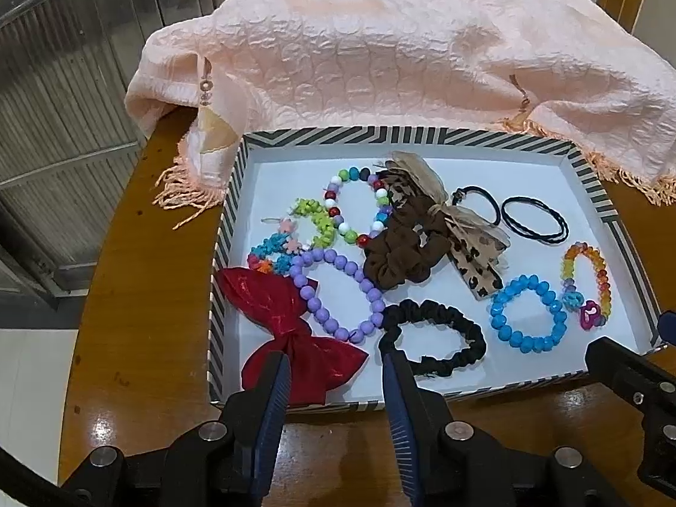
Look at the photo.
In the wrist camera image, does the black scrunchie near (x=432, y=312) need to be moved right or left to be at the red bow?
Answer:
Left
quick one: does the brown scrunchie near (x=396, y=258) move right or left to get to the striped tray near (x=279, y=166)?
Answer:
Left
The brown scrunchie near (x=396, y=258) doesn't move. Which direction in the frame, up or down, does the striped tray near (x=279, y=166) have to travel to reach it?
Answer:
Down
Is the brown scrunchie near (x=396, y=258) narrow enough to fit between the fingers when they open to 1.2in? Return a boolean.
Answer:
False
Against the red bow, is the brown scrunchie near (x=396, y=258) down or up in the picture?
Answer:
Up
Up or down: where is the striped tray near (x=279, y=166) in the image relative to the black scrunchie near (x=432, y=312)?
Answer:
Up
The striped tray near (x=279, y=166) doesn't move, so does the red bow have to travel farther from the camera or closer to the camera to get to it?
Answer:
Farther
